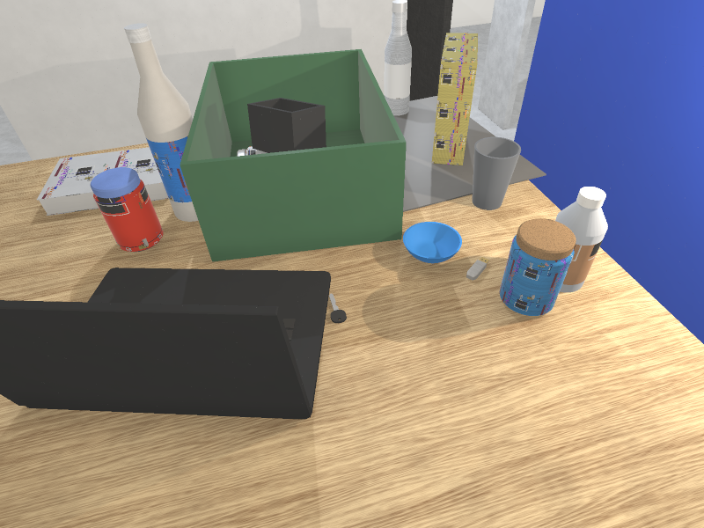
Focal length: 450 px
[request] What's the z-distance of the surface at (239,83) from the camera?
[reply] 903mm
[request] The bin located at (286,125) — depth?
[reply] 686mm
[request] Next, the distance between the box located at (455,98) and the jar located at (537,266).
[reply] 397mm
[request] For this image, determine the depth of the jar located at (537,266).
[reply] 534mm
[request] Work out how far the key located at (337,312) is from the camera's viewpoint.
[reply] 609mm
